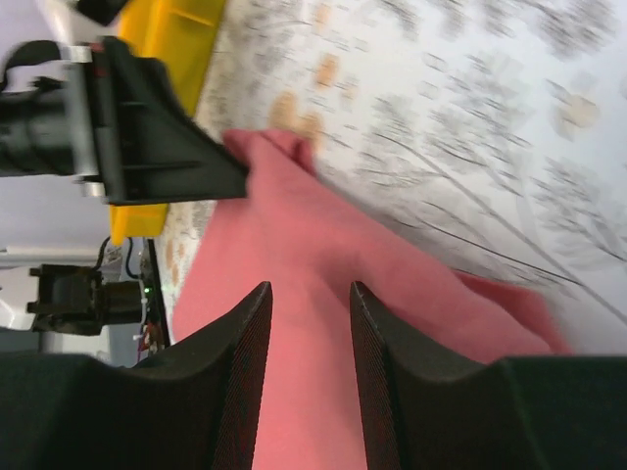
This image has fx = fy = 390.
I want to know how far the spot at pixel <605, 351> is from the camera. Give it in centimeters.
Approximately 10.7cm.

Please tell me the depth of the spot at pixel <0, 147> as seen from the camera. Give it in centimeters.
The spot at pixel <0, 147> sits about 24.5cm away.

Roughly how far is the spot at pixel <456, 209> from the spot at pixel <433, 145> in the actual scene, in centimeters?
3.0cm

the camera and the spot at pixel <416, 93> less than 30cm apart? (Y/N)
Y.

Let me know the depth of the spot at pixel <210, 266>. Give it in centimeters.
That's 28.9cm.

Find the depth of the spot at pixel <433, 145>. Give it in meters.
It's roughly 0.159m from the lens.

